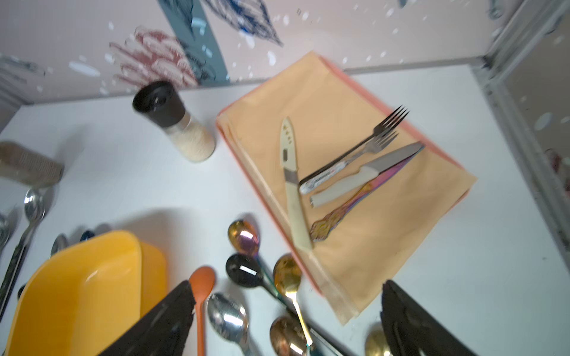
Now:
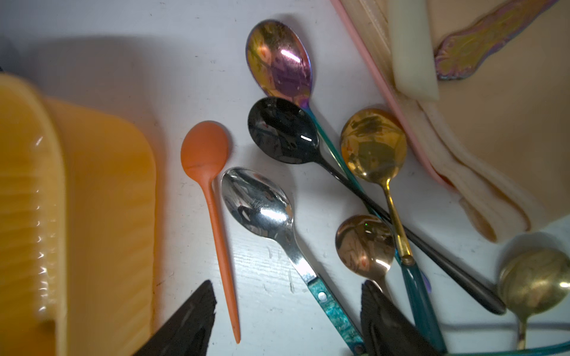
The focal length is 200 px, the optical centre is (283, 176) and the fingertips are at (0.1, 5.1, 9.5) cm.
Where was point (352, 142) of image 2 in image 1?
[282, 274]
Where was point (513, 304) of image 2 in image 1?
out of view
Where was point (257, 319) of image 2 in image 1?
out of view
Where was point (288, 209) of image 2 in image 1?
[244, 317]
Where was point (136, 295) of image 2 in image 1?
out of view
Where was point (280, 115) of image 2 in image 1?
[241, 263]
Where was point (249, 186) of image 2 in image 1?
[223, 304]
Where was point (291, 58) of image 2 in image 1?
[248, 236]
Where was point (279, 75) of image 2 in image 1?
[242, 243]
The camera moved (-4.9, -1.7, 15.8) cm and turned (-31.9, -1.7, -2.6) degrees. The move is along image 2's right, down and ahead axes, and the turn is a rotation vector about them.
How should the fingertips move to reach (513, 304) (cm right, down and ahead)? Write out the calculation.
In image 1: out of view, so can't triangulate
Estimated depth ≈ 12.7 cm
Right of the camera ≈ 14.6 cm
Down from the camera ≈ 7.6 cm
From the fingertips = (right, down, depth) − fingertips = (14.6, 7.6, 12.7) − (0.1, 5.1, 9.5) = (14.5, 2.5, 3.2) cm
Would the fingertips close on that exact spot? no
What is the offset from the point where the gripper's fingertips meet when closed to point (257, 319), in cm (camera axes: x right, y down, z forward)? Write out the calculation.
In image 1: out of view, so can't triangulate
Estimated depth ≈ 16.8 cm
Right of the camera ≈ -2.2 cm
Down from the camera ≈ 11.2 cm
From the fingertips = (right, down, depth) − fingertips = (-2.2, 11.2, 16.8) − (0.1, 5.1, 9.5) = (-2.3, 6.1, 7.3) cm
Would the fingertips close on that exact spot? no
